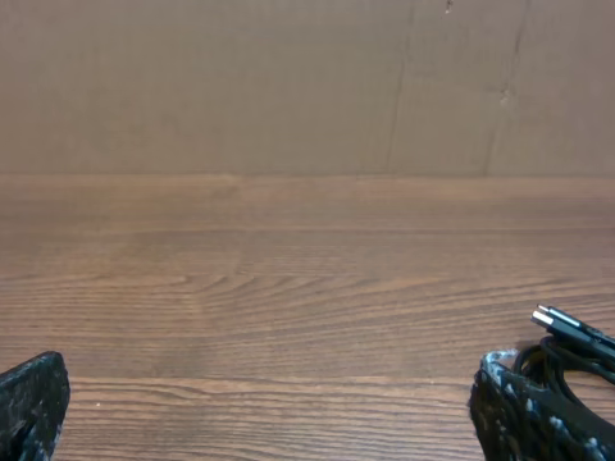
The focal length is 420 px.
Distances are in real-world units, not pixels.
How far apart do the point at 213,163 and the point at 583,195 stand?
0.521 metres

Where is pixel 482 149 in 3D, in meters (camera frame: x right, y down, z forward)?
(0.254, -0.119, 0.628)

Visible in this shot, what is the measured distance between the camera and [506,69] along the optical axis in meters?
0.573

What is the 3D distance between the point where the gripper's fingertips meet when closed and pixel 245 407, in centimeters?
20.1

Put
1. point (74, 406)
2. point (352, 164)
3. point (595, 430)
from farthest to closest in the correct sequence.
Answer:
point (352, 164) → point (74, 406) → point (595, 430)

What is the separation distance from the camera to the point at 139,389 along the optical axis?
0.921ft

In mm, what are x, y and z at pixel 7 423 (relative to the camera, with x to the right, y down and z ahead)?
(-54, 35, 71)

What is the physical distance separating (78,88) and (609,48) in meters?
0.706

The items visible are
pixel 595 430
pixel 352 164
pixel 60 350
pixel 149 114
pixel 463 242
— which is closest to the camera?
pixel 595 430

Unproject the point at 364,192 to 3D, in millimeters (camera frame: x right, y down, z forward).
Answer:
(77, -52, 583)

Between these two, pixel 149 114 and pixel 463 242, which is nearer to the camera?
pixel 463 242

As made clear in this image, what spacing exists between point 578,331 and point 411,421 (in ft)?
0.468

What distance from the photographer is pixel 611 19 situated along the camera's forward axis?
0.551 metres

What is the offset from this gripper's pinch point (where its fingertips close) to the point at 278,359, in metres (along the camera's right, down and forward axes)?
(-0.014, 0.063, 0.218)

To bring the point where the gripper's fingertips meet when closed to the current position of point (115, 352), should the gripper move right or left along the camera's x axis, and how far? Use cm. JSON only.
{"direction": "left", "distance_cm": 13.9}

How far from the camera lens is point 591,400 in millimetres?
298

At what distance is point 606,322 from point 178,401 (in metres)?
0.356

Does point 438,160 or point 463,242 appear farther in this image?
point 438,160

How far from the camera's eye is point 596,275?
1.415 ft

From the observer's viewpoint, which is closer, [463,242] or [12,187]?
[463,242]

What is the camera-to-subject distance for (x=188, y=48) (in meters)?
0.530

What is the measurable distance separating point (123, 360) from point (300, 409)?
13.7cm

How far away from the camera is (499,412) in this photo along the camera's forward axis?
8.8cm

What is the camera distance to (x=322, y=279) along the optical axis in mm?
403

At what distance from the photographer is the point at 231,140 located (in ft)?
1.954

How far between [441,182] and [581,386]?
36.3 cm

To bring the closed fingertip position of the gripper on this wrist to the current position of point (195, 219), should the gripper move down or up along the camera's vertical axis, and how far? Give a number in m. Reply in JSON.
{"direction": "up", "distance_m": 0.047}
